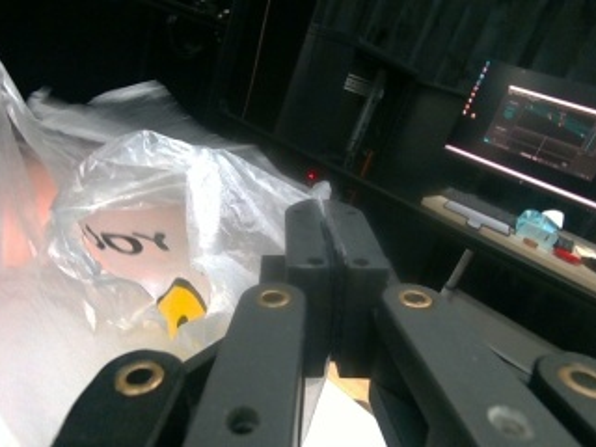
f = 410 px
The distance between the camera and the point at (382, 84) comes out to 2.03 m.
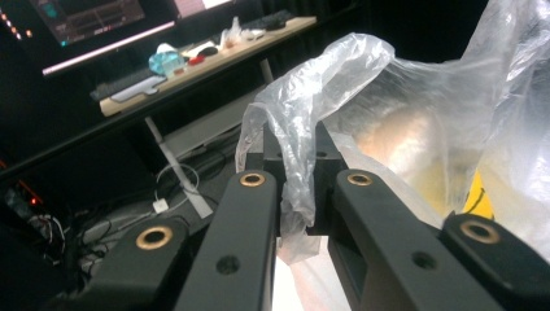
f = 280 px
The distance between the camera and the point at (188, 36) comes out to 1.44 m.
